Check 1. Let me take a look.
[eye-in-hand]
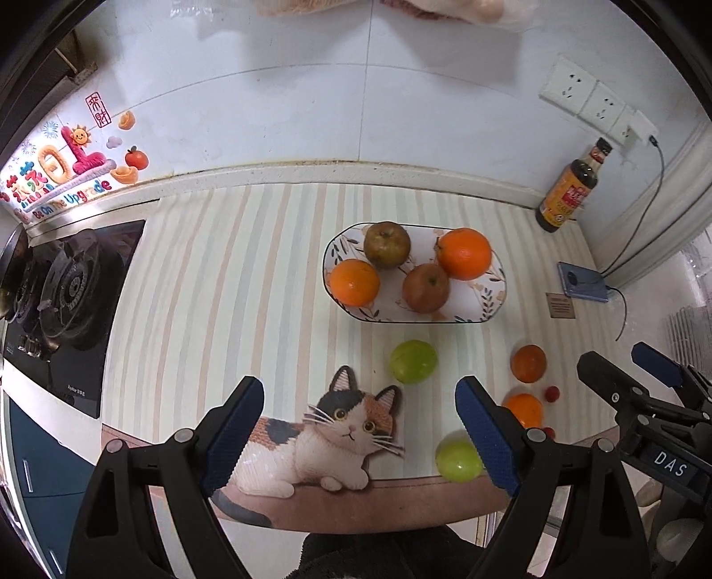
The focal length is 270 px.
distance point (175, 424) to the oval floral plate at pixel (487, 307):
19in
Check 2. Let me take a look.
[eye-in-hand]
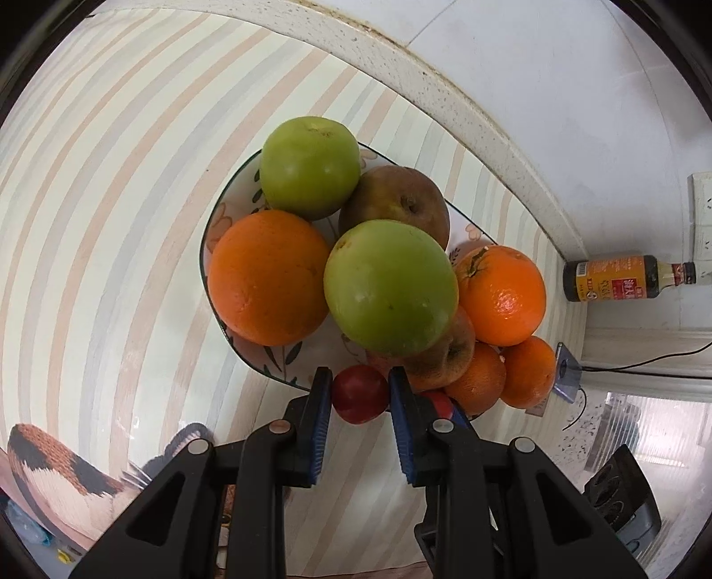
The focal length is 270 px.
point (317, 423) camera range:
3in
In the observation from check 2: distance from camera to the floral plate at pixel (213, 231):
5in
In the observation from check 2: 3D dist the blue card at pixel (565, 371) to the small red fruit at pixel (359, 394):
16in
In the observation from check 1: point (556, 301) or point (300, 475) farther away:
point (556, 301)
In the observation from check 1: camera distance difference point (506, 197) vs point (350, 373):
5in
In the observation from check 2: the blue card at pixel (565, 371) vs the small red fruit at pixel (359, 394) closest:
the small red fruit
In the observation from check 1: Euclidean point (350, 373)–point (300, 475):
6in
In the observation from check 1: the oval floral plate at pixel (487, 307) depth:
15in
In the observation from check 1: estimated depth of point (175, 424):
12in
